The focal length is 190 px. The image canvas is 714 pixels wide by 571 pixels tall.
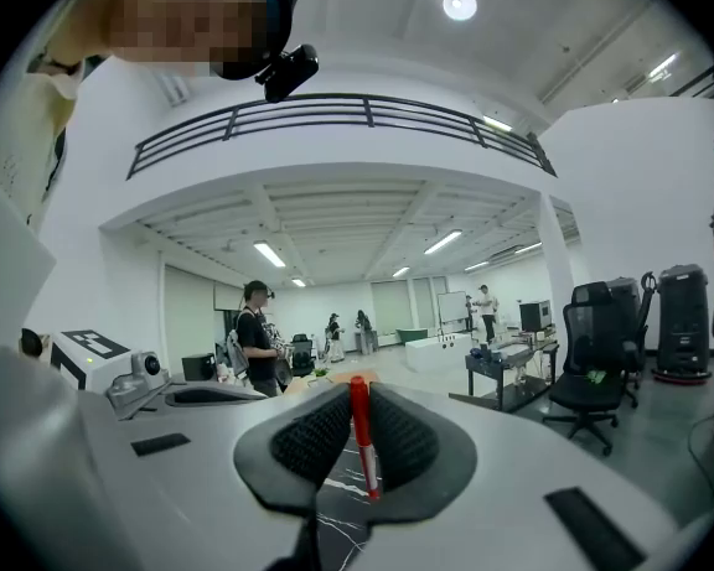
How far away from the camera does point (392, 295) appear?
18.633 feet

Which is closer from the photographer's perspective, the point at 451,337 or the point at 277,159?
the point at 277,159

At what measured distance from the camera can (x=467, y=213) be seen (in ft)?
9.430

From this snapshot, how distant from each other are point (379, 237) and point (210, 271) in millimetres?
3688

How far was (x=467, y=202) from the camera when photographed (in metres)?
2.538

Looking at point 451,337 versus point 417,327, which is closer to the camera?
point 451,337

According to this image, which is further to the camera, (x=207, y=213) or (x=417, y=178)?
(x=207, y=213)

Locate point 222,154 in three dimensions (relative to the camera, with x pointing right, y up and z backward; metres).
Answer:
(-1.201, 1.177, -1.270)

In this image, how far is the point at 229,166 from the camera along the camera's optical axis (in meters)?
1.259

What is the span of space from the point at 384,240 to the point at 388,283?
2127 mm

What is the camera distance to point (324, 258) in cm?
441.8

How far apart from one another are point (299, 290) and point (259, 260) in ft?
5.848

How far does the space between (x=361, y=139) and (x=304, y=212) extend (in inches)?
50.58

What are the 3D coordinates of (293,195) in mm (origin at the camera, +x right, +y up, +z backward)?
(-747, 1060, -2017)

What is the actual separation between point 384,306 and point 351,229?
308.3 centimetres

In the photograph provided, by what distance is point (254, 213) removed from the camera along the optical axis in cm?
223.1

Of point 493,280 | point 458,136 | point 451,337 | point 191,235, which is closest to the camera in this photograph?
point 458,136

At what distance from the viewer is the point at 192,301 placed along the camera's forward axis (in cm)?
315.3

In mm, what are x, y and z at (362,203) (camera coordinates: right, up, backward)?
(73, 1106, -2416)

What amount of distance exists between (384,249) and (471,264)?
3.065m

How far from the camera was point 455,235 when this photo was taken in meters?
2.991

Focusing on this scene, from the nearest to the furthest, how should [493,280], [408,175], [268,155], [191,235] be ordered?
[268,155]
[408,175]
[191,235]
[493,280]

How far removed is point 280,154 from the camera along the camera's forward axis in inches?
52.03
